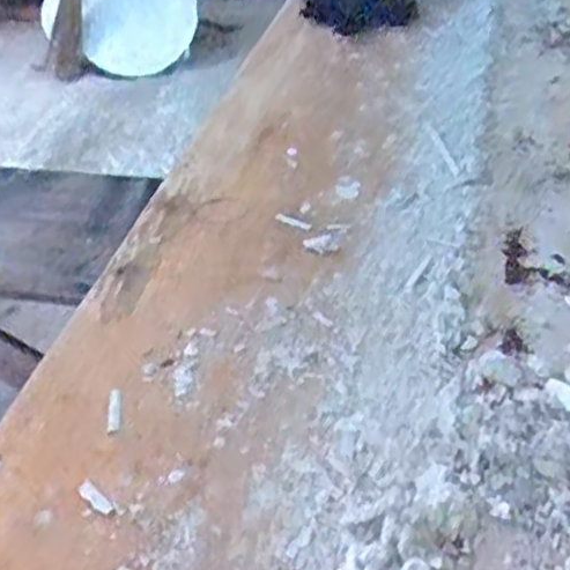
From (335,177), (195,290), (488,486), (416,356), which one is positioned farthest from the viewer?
(335,177)

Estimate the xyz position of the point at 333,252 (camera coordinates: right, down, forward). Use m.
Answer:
(0.054, -0.036, 0.889)

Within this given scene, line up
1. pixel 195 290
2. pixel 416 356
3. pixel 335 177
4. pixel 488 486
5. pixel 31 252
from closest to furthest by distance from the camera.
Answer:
pixel 488 486, pixel 416 356, pixel 195 290, pixel 335 177, pixel 31 252

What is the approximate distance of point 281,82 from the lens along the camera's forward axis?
117.1 cm

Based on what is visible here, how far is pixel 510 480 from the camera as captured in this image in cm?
62.4

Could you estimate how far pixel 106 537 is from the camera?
63.8 centimetres

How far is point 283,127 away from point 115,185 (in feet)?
1.67

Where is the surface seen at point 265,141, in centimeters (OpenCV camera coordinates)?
(-2.6, -19.2, 107.7)

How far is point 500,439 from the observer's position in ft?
2.14

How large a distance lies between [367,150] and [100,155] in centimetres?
184.4

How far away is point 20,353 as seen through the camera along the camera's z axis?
1.42 metres

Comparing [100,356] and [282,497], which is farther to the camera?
[100,356]

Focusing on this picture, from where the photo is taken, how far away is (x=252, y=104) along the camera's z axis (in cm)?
113.0

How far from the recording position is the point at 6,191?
157.4cm

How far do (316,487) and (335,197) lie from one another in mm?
413

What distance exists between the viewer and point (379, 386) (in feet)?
2.40

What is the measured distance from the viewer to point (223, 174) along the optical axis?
103.0 centimetres

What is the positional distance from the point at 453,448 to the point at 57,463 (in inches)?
13.07

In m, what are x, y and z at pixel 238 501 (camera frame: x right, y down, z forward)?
(-0.037, 0.174, 0.654)

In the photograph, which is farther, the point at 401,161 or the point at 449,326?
the point at 401,161

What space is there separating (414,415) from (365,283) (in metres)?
0.19

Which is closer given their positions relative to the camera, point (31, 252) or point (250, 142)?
point (250, 142)

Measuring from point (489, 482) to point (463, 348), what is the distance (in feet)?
0.52
